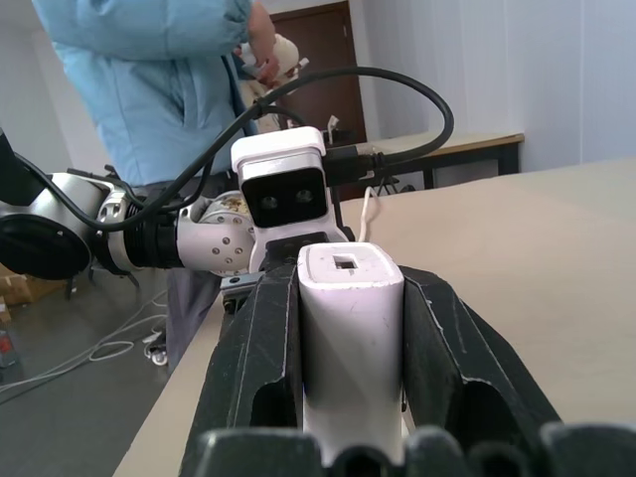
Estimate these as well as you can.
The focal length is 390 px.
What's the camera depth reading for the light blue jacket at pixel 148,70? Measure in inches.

29.8

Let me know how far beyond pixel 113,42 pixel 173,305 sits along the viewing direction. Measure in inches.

8.9

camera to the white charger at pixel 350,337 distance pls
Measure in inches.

3.1

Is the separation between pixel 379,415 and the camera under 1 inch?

no

